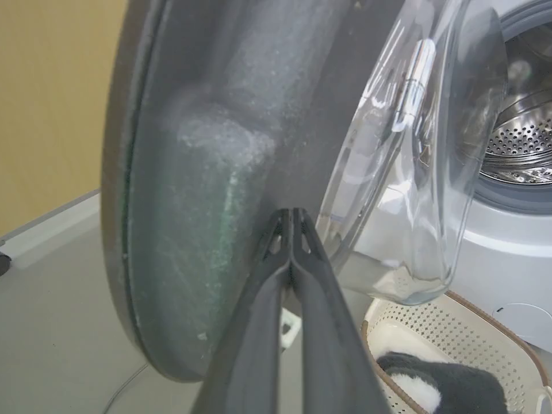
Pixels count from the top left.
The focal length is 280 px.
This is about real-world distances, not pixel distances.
> Compute the norm of the vector from the spot at x=502, y=282 to the spot at x=517, y=273.
3.6 cm
> Compute the norm of the vector from the spot at x=138, y=382 to the spot at x=537, y=223.
77.5 cm
> Depth estimate for the spot at x=537, y=223, please.
45.4 cm
> What's the depth to the spot at x=6, y=355?
54.1 cm
> Compute the depth of the spot at x=502, y=282 in camera coordinates.
53.4 cm
